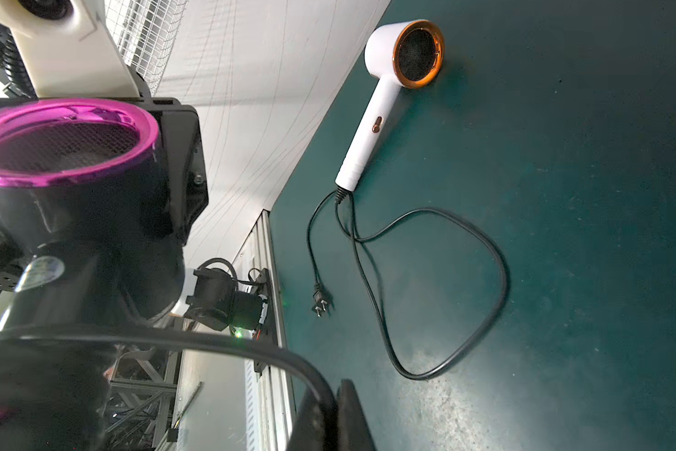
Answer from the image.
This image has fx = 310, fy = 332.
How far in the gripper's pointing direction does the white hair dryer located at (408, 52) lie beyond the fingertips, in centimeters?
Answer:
41.8 cm
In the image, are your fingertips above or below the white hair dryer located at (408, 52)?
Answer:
below
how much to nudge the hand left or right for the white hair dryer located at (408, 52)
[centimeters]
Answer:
right 11.0 cm
